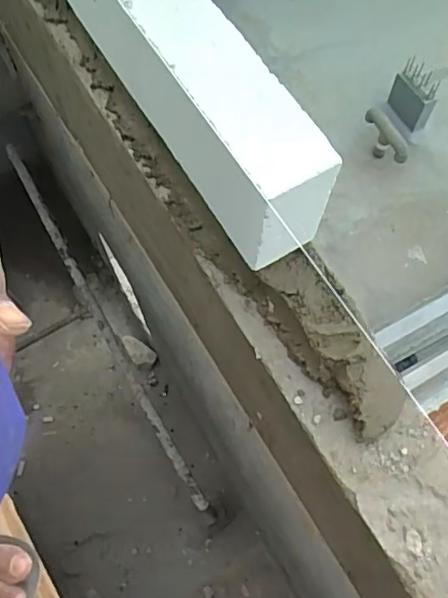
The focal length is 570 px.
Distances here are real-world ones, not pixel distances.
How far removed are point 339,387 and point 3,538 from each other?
422 mm

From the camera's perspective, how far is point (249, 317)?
0.80m

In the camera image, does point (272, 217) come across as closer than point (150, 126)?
Yes

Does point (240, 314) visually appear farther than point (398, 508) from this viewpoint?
Yes

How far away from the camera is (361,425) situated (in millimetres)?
721

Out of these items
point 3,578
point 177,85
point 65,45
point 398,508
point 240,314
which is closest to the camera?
point 3,578

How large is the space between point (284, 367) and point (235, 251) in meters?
0.17

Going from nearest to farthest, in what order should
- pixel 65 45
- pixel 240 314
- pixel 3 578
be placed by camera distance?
1. pixel 3 578
2. pixel 240 314
3. pixel 65 45

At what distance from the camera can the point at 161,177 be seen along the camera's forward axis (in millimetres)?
836

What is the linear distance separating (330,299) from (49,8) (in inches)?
26.95

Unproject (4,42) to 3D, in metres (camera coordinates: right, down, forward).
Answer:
(-0.818, -0.958, 2.078)

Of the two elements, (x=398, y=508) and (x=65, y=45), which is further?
(x=65, y=45)

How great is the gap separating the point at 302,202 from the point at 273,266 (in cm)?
14.1

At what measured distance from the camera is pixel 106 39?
2.714 ft

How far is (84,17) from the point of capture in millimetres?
863

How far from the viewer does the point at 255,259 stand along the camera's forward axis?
2.430ft

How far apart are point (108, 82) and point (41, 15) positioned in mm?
202

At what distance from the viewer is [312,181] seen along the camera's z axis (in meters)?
0.60

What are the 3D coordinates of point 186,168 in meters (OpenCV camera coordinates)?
(-0.053, -0.185, 0.797)

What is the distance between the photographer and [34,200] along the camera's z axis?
251.2 centimetres

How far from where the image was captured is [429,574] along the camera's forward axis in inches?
26.96

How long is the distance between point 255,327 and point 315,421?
0.14m

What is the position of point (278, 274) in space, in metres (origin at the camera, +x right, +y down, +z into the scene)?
(0.072, -0.032, 0.757)
